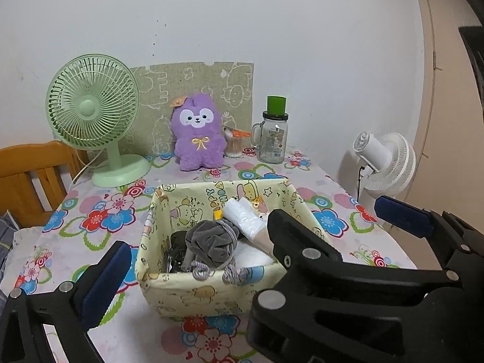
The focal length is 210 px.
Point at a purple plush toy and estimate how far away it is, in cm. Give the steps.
Pixel: (198, 132)
Edges: (173, 134), (222, 129)
Size in pixels = √((222 - 173)² + (134 - 129)²) = 49 px
True size ≈ 13.1 cm
Distance = focal length · true size / size in pixels = 210 · 13.1 / 49 = 56.1 cm
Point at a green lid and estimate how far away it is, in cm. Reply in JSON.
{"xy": [276, 105], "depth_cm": 50.1}
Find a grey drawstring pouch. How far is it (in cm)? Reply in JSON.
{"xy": [214, 245], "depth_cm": 20.6}
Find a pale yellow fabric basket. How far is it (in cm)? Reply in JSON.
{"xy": [180, 296], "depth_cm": 16.7}
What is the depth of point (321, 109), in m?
0.661
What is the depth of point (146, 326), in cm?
19.5
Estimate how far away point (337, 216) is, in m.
0.363
